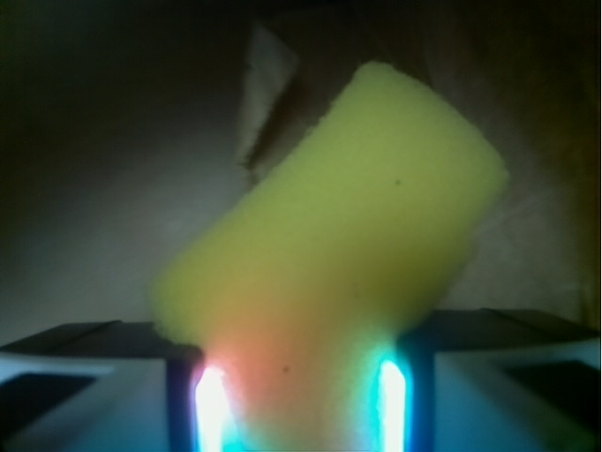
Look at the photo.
Report the depth value at point (x=147, y=116). Use inches. Leave out the unit.
=> 3.4
Can you tell how far point (x=546, y=169) is from the camera (inches)? Leave out the unit.
=> 3.5
Estimate the distance from the camera to point (x=65, y=251). Use inches. Leave out the unit.
=> 3.1
How far is point (x=65, y=251) from point (x=95, y=39) (inches)? Leave out the unit.
=> 2.4
Say the depth of point (x=19, y=299). Use inches. Leave out the unit.
=> 3.0
If I'm looking through this camera, how far away is point (x=92, y=163) (inches)? Leave out the unit.
=> 3.3
How far is point (x=519, y=240) from where the picture was taken (inches)? Leave out the unit.
=> 3.5
